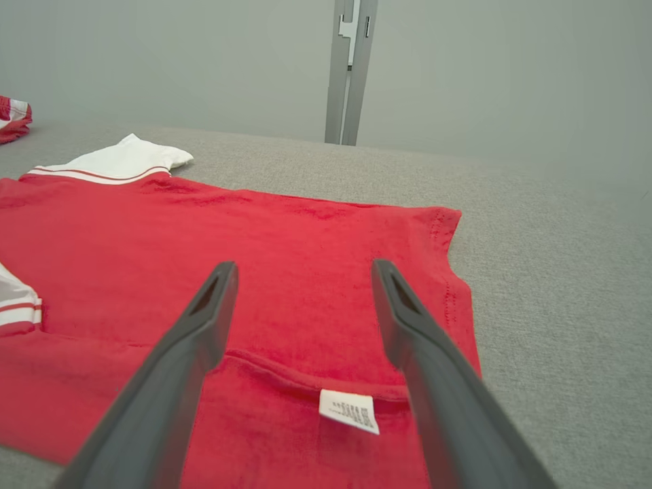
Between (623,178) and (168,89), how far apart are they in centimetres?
103.1

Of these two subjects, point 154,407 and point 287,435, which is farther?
point 287,435

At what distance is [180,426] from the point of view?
0.064m

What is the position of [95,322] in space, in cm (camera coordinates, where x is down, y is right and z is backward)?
(5.1, -14.9, -20.1)

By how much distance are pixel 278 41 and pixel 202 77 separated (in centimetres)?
19.0

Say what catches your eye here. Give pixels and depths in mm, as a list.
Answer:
- white care label (348, 411): 162 mm

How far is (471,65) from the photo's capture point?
671 millimetres

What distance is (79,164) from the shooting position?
34.0 centimetres

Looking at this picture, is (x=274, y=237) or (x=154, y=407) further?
(x=274, y=237)

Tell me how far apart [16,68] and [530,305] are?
1.136m

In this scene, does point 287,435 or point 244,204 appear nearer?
point 287,435

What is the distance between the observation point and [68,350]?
0.601 feet

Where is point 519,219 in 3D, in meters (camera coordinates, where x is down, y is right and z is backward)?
(-0.025, 0.186, -0.343)

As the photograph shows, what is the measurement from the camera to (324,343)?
0.208 m

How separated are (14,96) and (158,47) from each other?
45.5cm

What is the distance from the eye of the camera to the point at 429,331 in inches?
3.19

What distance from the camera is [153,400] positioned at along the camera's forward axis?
0.060 m

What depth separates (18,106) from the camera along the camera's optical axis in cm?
40.4
